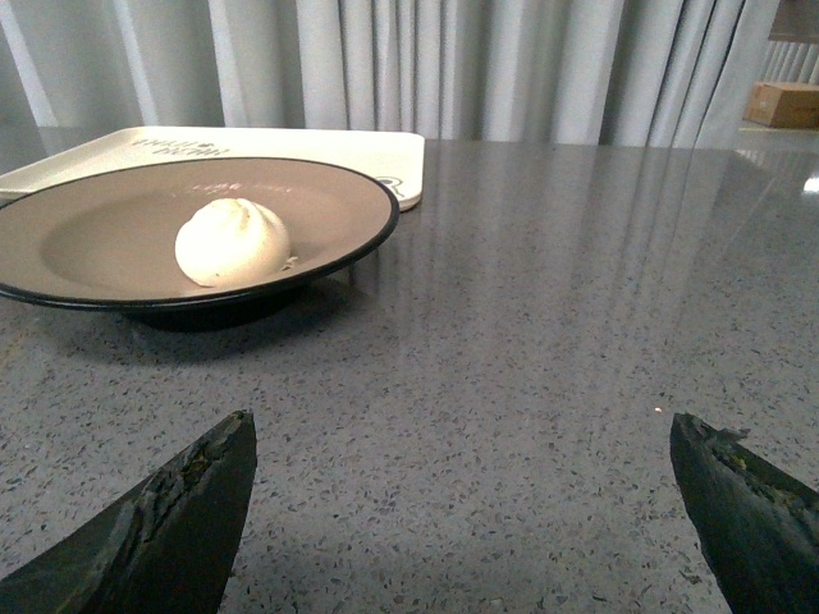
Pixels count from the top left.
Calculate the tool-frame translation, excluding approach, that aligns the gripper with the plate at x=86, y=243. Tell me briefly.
The gripper should go 0.196 meters left and 0.042 meters down.
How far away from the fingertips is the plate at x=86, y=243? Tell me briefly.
Roughly 0.281 meters.
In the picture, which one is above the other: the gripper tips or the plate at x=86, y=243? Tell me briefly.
The plate at x=86, y=243 appears above the gripper tips in the picture.
